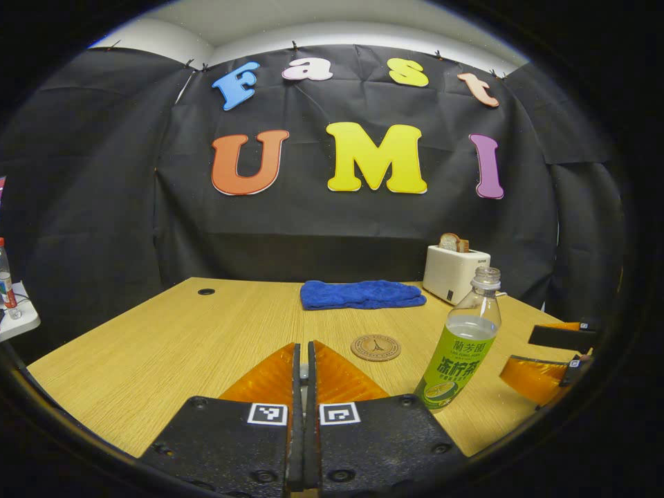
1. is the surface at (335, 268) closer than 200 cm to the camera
Yes
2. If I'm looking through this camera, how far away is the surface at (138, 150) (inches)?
21.6 in
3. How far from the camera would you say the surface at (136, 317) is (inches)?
12.9 in
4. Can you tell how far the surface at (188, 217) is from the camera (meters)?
0.706 m
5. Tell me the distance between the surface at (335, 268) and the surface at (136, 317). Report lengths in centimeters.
60.7 cm
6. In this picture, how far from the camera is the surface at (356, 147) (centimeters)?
68.5 cm
